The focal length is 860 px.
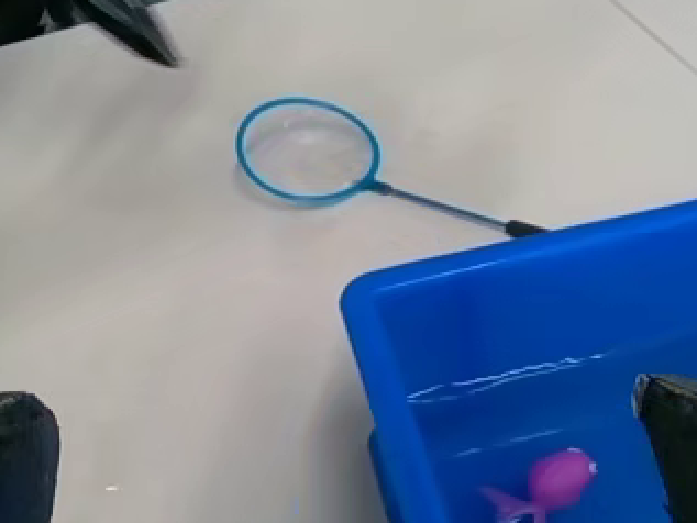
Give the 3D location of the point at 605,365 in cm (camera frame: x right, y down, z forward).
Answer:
(8.9, 3.7, 30.3)

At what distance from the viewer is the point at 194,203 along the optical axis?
0.44m

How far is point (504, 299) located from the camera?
10.96 inches

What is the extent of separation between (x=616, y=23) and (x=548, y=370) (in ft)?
0.98

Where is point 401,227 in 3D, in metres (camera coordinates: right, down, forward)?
(0.024, -0.015, 0.408)

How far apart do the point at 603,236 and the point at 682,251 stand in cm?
2.9

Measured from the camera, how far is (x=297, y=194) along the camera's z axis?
435 millimetres

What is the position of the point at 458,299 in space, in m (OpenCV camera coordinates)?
(0.034, 0.012, 0.274)

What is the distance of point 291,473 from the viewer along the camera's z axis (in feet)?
1.01

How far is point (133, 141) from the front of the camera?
1.627 ft

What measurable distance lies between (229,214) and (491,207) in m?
0.13

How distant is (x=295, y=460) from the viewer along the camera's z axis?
1.025 ft

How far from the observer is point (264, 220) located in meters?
0.42

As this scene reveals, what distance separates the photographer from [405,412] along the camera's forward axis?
9.17 inches

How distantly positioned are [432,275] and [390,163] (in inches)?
7.37

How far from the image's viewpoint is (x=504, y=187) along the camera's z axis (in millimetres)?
425
